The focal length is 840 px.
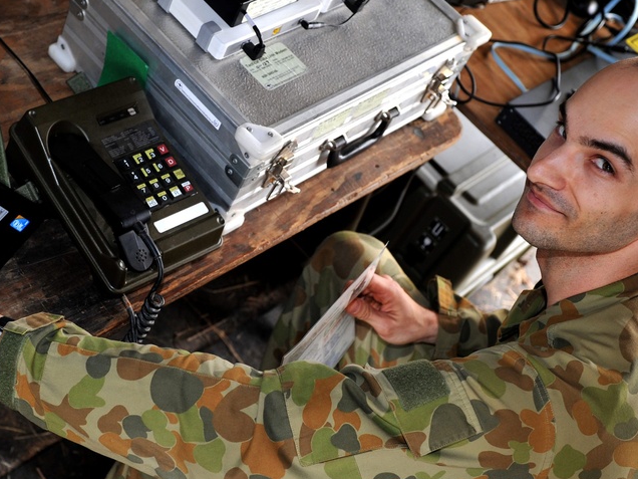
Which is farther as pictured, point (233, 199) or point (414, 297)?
point (414, 297)

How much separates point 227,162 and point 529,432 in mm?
602

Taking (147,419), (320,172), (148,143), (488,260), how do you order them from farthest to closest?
(488,260), (320,172), (148,143), (147,419)

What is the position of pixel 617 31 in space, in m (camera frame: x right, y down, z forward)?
(0.74, -0.52, 2.12)

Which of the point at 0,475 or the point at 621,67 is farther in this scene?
the point at 0,475

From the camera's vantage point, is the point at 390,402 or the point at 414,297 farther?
the point at 414,297

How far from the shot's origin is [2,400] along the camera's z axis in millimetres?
1060

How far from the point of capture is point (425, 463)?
109 centimetres

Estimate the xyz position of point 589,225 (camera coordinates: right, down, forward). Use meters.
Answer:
(0.42, -0.02, 1.34)

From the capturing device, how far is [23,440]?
191 centimetres

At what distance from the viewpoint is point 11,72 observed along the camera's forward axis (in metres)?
1.44

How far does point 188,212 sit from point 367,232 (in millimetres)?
1099

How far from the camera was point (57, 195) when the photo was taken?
1238 mm

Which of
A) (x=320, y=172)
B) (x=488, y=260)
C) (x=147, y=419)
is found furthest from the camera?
(x=488, y=260)

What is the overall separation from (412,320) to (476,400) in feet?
1.65

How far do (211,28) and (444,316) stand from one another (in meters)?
0.71

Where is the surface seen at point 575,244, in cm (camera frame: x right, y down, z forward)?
(41, 1, 137)

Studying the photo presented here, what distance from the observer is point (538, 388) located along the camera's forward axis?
3.71 ft

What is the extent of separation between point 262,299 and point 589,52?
3.52ft

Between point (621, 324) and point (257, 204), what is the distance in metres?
0.62

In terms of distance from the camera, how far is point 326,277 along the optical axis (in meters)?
1.72

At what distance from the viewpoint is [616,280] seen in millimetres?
1364

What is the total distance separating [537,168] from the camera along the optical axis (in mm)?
1405
